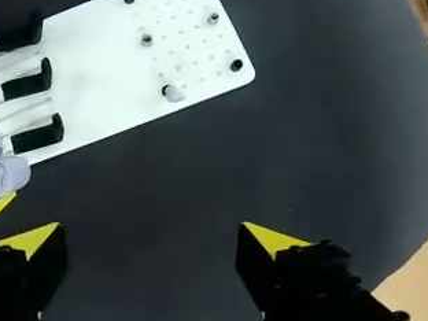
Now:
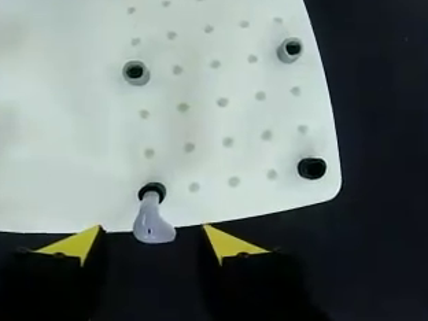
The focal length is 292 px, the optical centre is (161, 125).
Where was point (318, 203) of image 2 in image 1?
[247, 83]
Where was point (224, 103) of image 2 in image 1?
[188, 47]
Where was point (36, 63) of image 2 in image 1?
[90, 46]
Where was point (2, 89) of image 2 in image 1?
[71, 63]
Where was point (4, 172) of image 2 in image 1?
[82, 106]
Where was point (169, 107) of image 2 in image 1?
[164, 53]
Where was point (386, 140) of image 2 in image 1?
[274, 50]
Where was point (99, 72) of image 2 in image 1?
[127, 44]
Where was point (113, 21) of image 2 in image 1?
[128, 20]
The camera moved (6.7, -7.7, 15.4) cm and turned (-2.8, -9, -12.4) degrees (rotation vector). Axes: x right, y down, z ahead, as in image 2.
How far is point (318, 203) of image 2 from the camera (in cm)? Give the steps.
Match in image 1: (247, 83)
Lens distortion: too large to triangulate
Depth by eye ≈ 13.7 cm
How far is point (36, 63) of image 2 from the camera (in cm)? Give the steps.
Match in image 1: (90, 46)
Lens distortion: too large to triangulate
Depth by eye ≈ 15.9 cm
